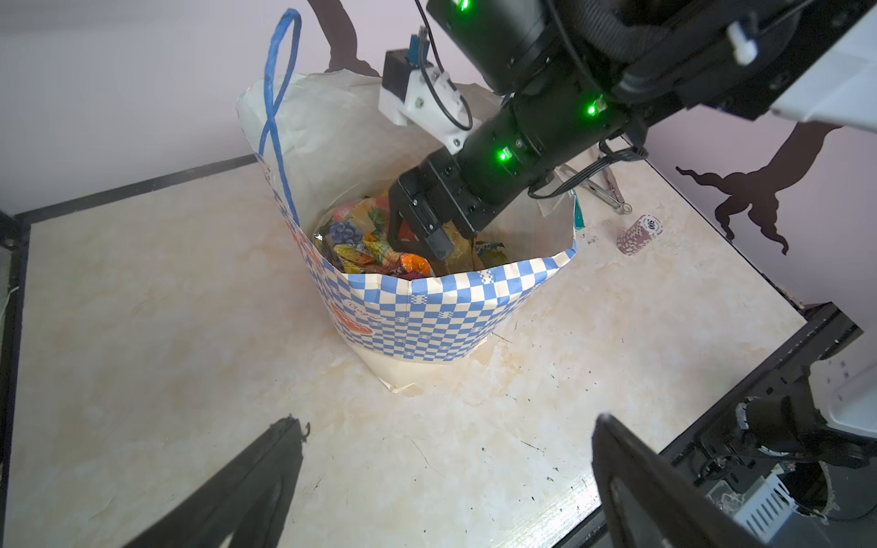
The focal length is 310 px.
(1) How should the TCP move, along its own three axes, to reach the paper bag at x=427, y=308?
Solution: Left 1.1 cm; down 4.9 cm; forward 13.4 cm
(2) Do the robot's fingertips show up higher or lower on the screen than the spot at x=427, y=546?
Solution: Higher
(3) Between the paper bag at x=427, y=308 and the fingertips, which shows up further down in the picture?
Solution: The fingertips
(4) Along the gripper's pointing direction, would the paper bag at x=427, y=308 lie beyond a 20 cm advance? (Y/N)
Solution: N
